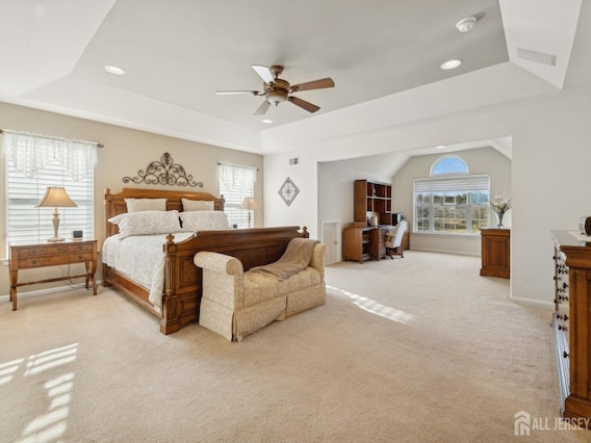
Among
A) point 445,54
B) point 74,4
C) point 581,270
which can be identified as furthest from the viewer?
point 445,54

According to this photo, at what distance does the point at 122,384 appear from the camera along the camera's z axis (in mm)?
1921

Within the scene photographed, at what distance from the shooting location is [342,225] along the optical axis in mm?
6767

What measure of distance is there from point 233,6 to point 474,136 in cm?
348

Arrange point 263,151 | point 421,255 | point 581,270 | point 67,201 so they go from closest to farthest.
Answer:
point 581,270, point 67,201, point 263,151, point 421,255

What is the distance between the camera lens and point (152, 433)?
1501mm

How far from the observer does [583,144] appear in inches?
130

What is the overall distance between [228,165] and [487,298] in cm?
504

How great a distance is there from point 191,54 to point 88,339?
299 centimetres

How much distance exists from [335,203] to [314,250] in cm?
310

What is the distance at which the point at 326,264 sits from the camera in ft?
20.4

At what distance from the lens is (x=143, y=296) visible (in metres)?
3.20

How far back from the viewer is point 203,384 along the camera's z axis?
1.93 meters

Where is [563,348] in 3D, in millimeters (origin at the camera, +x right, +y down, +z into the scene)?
(1793, 854, 1943)

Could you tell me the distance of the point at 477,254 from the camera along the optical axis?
7.48m

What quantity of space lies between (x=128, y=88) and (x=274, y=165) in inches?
130

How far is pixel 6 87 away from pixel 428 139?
5.45 meters

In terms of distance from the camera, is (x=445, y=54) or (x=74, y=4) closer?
(x=74, y=4)

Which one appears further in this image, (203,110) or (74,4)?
(203,110)

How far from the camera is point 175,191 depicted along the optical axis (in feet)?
16.8

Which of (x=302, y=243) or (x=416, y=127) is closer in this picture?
(x=302, y=243)

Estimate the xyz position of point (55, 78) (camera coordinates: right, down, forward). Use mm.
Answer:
(-2857, -1703, 3364)

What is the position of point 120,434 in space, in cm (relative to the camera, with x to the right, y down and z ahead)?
(-92, 112, 149)
